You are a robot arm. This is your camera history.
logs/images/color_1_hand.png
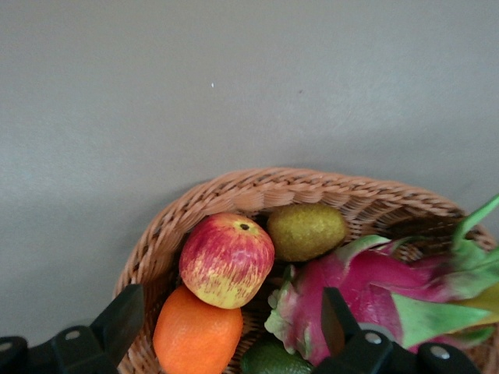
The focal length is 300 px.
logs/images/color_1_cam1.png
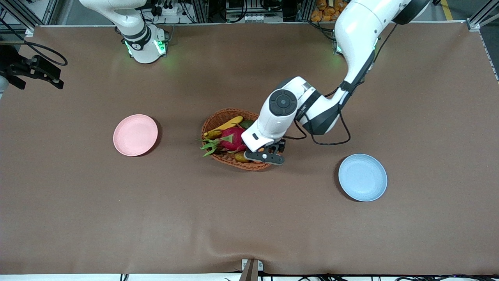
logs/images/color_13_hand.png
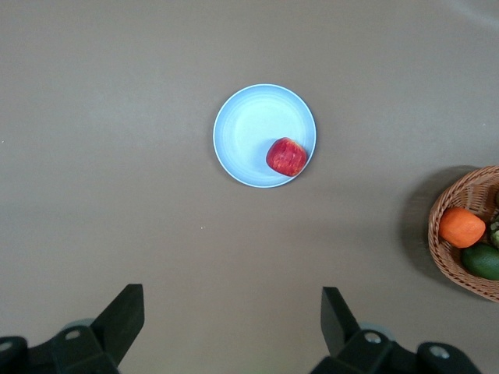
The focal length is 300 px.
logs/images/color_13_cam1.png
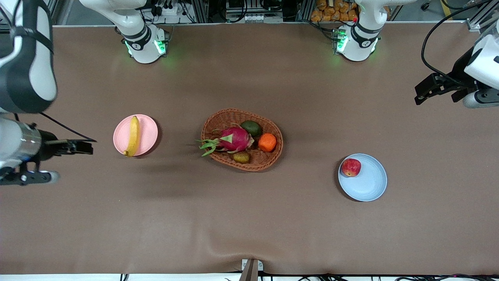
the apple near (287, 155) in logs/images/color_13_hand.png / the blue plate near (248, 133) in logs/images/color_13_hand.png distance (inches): 4
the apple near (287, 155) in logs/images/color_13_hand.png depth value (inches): 22
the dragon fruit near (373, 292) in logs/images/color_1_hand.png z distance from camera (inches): 8
